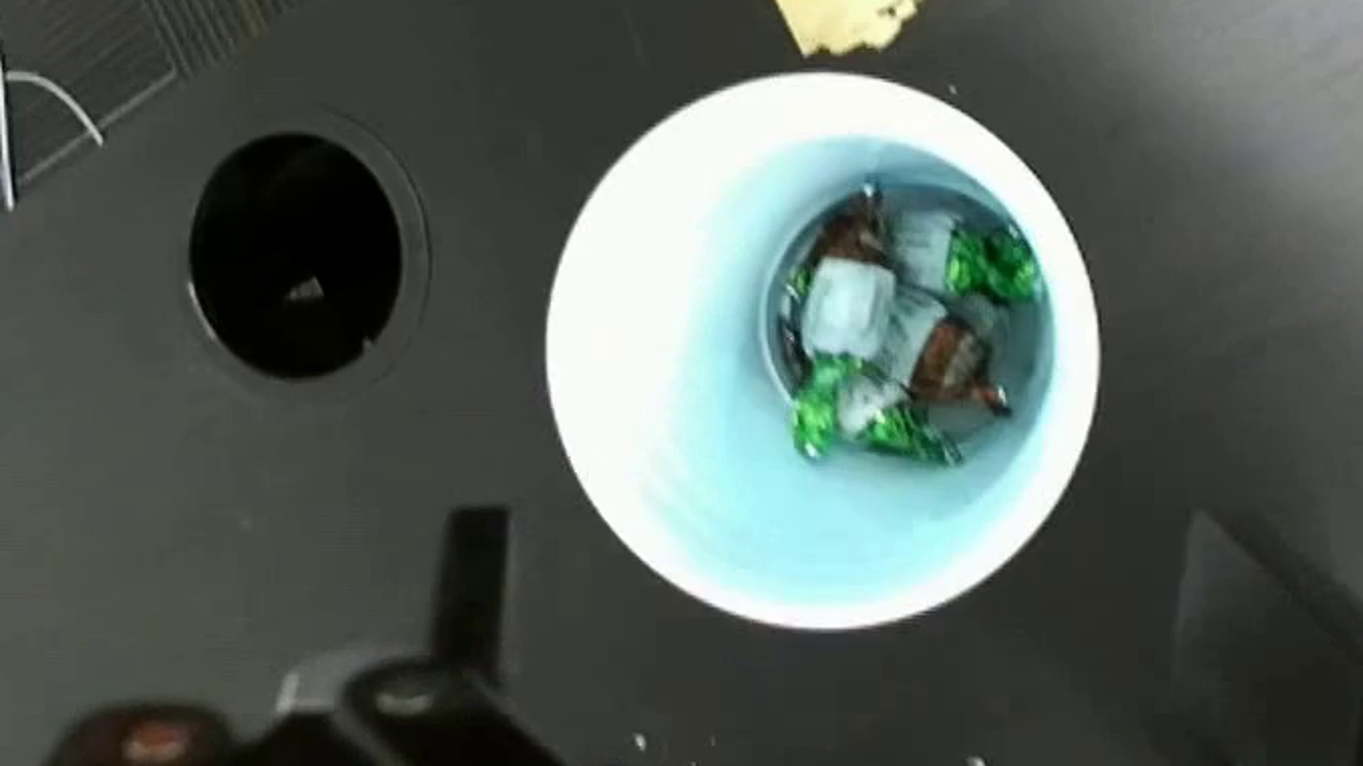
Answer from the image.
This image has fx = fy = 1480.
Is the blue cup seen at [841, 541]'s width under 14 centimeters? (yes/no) Yes.
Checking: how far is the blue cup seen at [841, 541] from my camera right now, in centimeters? 29.6
